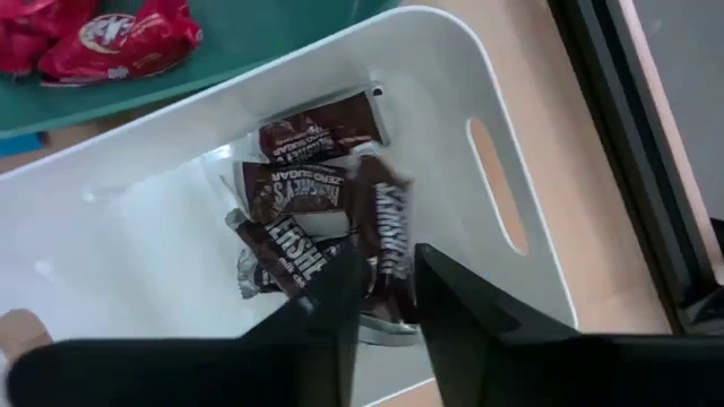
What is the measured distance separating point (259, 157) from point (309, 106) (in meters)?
0.03

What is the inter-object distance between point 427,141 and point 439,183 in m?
0.02

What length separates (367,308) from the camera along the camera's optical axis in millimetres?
182

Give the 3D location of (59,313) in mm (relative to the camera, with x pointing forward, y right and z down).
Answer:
(198, -163, 60)

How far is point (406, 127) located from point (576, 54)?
0.316 ft

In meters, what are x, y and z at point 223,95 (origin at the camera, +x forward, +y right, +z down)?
(0.116, -0.043, -0.034)

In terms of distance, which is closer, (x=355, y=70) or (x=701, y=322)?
(x=355, y=70)

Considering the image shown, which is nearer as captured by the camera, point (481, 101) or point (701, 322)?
point (481, 101)

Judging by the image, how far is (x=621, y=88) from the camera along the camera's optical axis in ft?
0.60

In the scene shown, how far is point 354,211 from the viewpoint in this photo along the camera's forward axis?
0.18 metres

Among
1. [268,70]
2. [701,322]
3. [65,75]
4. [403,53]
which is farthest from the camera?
[701,322]

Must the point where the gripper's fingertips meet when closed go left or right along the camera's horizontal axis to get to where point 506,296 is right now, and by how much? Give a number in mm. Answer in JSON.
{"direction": "right", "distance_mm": 19}

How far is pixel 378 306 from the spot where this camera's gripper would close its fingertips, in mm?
80

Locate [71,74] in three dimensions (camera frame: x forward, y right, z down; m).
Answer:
(0.168, -0.132, -0.059)

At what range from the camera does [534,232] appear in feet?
0.43

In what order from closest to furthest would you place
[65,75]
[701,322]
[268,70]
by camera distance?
1. [268,70]
2. [65,75]
3. [701,322]

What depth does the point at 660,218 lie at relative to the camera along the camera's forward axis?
0.19 m

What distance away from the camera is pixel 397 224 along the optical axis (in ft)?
0.61

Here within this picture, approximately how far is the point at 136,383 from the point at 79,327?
0.22 meters

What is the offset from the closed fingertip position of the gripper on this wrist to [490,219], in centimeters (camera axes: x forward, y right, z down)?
(4.8, 4.5, -1.1)

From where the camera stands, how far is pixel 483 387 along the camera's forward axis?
65 mm

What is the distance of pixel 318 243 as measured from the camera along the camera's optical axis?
7.20 inches

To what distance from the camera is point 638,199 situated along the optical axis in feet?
0.64

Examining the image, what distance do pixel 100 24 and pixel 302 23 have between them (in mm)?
88

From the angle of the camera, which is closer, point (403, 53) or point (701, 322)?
point (403, 53)

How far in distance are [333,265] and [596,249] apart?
0.609ft

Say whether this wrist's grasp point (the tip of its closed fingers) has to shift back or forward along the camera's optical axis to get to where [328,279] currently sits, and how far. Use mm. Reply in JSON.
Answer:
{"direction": "back", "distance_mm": 28}
